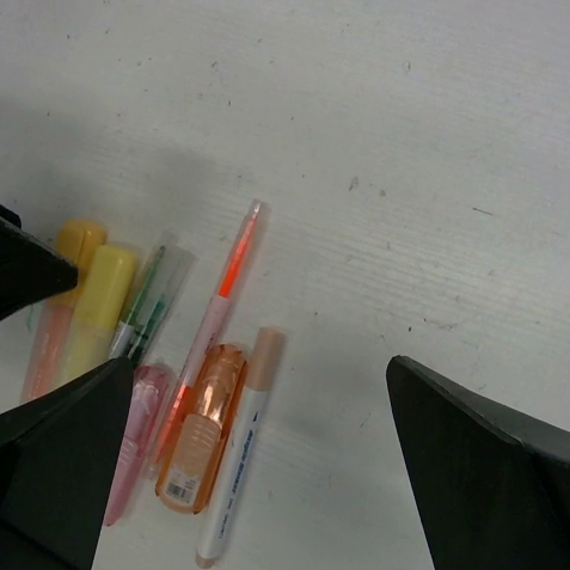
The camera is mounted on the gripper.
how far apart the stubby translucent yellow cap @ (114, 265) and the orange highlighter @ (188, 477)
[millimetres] 111
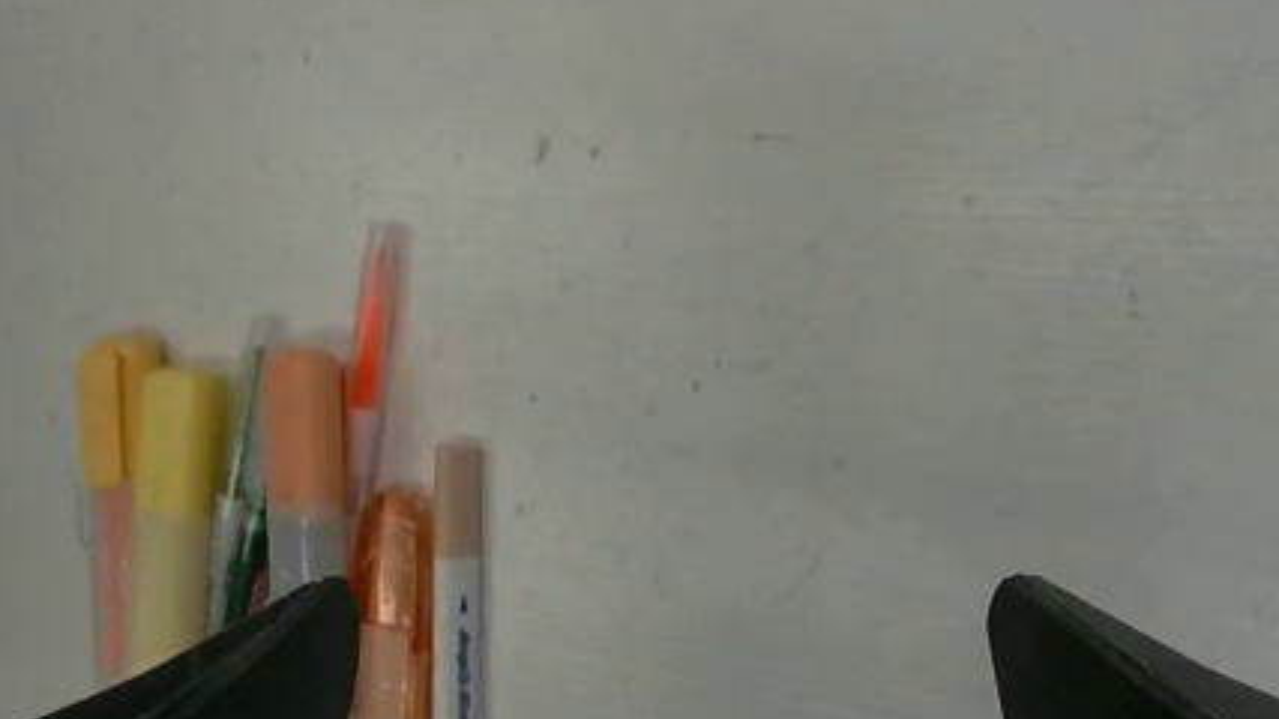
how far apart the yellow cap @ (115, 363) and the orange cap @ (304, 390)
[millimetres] 71
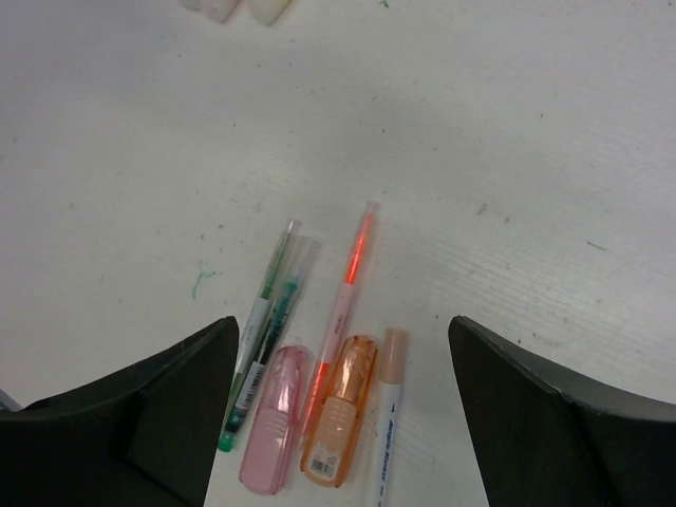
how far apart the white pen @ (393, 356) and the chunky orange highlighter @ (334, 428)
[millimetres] 52
